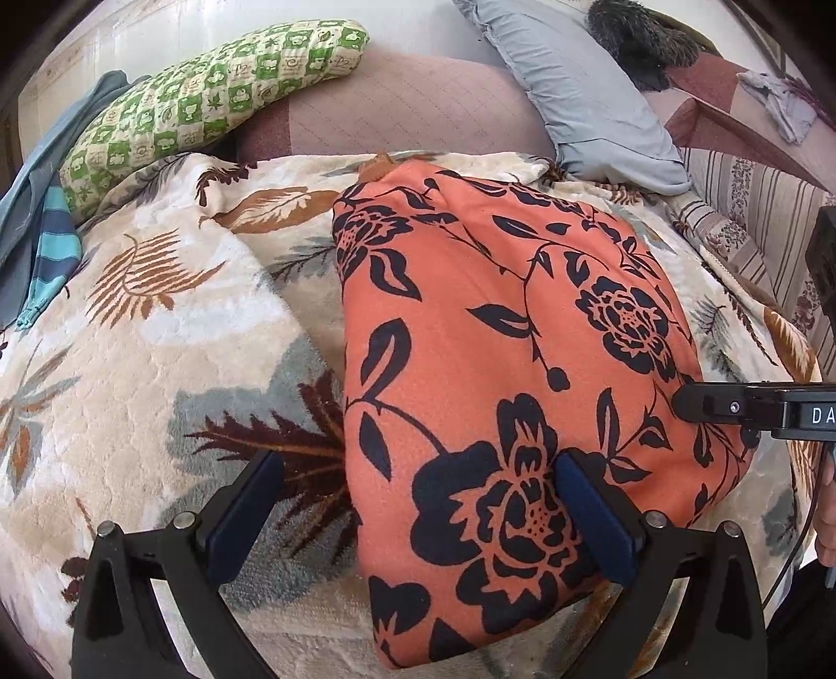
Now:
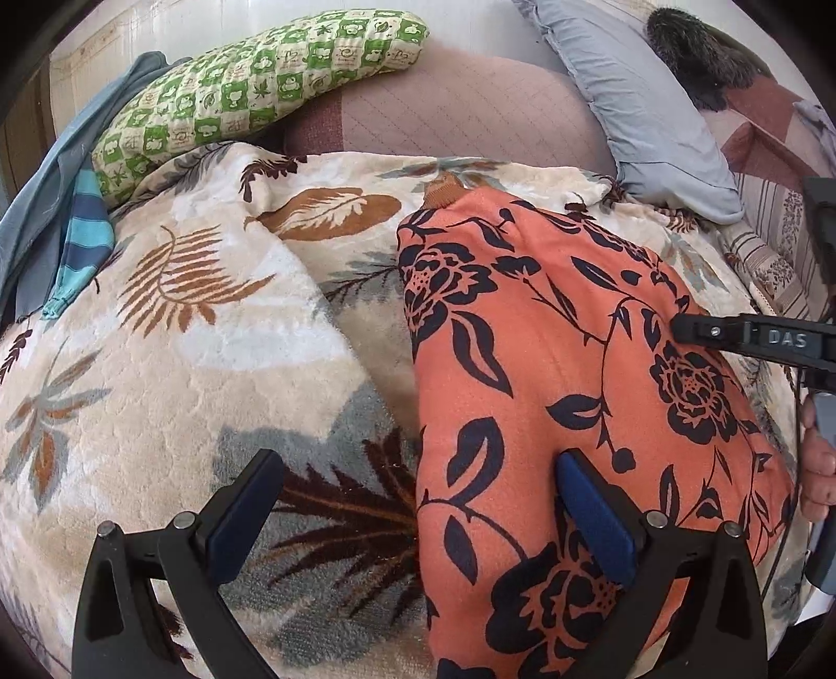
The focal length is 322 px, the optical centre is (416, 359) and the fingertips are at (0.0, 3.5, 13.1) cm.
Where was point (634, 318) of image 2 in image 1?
[555, 260]
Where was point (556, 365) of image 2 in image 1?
[471, 282]
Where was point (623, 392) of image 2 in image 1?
[546, 319]
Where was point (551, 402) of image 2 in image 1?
[467, 307]
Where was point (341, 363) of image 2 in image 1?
[280, 322]
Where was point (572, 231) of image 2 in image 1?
[497, 194]
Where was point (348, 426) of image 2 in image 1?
[286, 374]
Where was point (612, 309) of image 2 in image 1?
[531, 255]
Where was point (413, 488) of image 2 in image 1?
[342, 420]
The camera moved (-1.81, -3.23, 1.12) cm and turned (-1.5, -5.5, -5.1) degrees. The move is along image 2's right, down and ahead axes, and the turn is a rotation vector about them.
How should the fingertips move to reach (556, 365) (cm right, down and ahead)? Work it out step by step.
In image 1: (471, 282)
Lens distortion: small
Corrected for the turn = (471, 282) rotated by (1.5, 5.5, 5.1) degrees = (511, 278)
Disparity in y = 278 - 365 = -87 px
Pixels from centre = 278 - 359 = -81 px
Depth = (focal length × move down - pixels from centre × move ahead) / disparity = (322 × (-3.23) - (-81) × 1.12) / (-87) = (-1040.06 - (-90.72)) / (-87) = -949.34 / (-87) = 10.9 cm
Right of the camera ≈ 5.1 cm
Down from the camera ≈ 0.2 cm
Offset = (right, down, depth) - fingertips = (5.1, 0.2, 10.9) - (0.0, 3.5, 13.1) = (5.1, -3.3, -2.2) cm
Between the fingers? no
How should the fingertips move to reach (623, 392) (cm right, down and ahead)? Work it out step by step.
In image 1: (546, 319)
Lens distortion: too large to triangulate
Depth by eye ≈ 11.9 cm
Right of the camera ≈ 9.0 cm
Down from the camera ≈ 1.4 cm
Offset = (right, down, depth) - fingertips = (9.0, 1.4, 11.9) - (0.0, 3.5, 13.1) = (9.0, -2.1, -1.2) cm
Between the fingers? no
